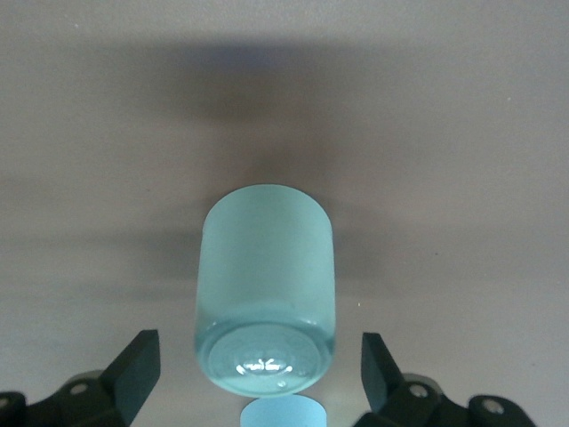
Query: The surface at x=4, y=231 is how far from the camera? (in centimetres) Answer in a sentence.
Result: The surface at x=4, y=231 appears at a camera distance of 19.4 cm.
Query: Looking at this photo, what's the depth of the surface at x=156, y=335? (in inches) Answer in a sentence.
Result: Relative to the camera, the surface at x=156, y=335 sits at a depth of 5.8 in.
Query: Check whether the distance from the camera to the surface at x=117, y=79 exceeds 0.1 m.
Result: yes
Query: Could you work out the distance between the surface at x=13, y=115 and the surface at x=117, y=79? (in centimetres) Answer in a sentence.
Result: The direct distance between the surface at x=13, y=115 and the surface at x=117, y=79 works out to 5.5 cm.
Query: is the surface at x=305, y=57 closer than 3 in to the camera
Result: no
